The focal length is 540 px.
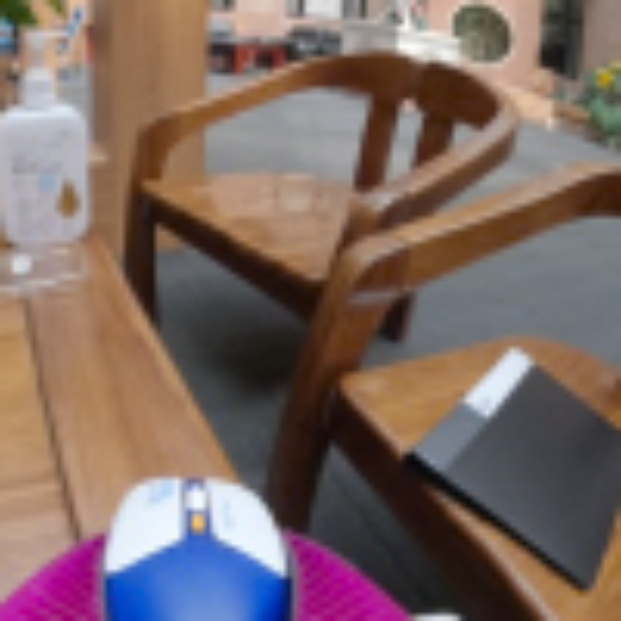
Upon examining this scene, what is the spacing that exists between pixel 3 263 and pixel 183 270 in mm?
1309

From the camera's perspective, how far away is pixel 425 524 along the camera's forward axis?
516 mm

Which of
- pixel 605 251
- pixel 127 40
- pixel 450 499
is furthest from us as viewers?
pixel 605 251

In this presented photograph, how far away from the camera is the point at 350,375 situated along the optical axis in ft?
2.104

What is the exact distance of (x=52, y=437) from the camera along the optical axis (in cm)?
26.9

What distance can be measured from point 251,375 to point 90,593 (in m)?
1.177

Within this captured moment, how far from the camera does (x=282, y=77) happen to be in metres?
1.267

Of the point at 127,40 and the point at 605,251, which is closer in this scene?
the point at 127,40

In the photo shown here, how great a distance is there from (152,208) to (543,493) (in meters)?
0.942

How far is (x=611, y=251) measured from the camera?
9.122 ft

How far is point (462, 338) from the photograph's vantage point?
1.619 metres

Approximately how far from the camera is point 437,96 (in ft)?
3.837

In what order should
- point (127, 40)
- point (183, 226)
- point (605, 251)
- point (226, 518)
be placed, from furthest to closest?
point (605, 251) → point (127, 40) → point (183, 226) → point (226, 518)

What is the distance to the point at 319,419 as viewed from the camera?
668mm

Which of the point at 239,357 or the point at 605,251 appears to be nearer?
the point at 239,357

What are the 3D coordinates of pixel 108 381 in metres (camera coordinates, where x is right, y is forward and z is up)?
(-0.120, 0.310, -0.043)

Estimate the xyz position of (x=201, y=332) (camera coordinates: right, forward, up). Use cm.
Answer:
(-28.3, 140.9, -5.6)

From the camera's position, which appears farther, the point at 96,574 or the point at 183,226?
the point at 183,226

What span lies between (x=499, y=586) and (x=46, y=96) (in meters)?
0.596

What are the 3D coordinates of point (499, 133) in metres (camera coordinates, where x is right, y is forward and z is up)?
(0.366, 0.934, 0.326)

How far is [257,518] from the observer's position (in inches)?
5.71

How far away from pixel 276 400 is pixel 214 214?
44.5cm

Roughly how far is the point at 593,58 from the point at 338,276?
849.1 centimetres
